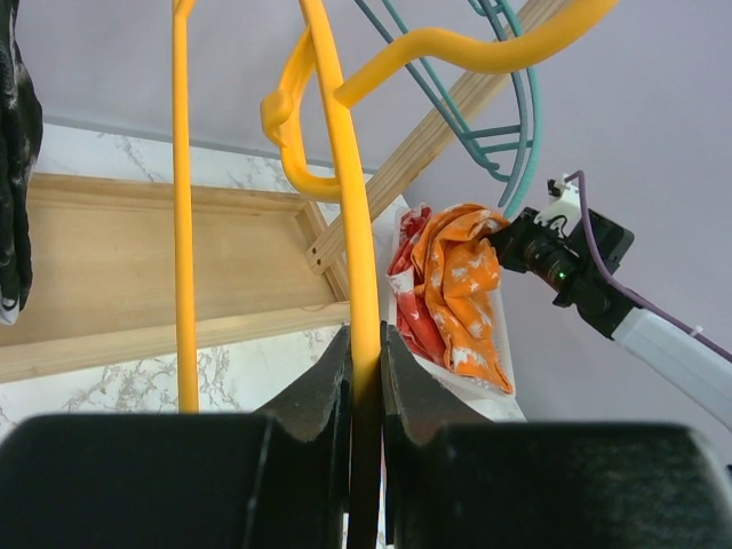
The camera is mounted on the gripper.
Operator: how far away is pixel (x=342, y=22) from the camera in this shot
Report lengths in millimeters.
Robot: It's roughly 736 mm from the lens.
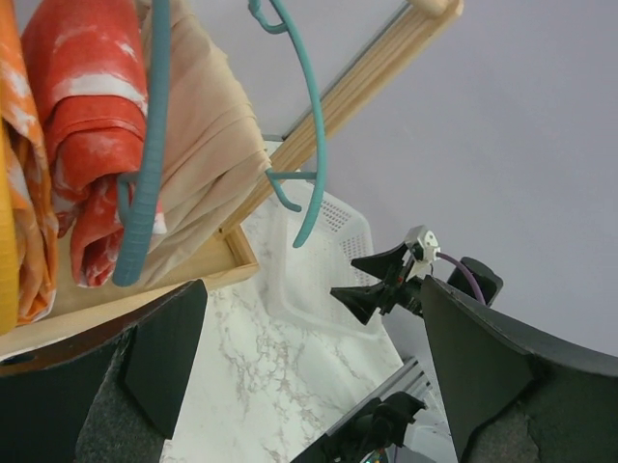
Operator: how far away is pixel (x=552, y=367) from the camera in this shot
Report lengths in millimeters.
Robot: It's roughly 69 mm from the lens.
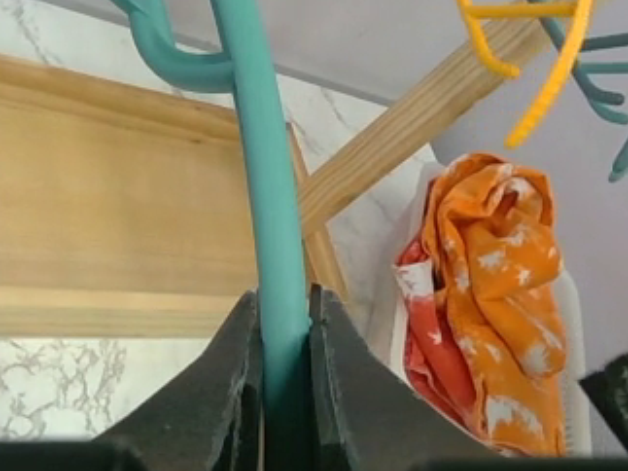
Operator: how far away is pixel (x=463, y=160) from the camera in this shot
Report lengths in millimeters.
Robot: It's roughly 814 mm from the lens.
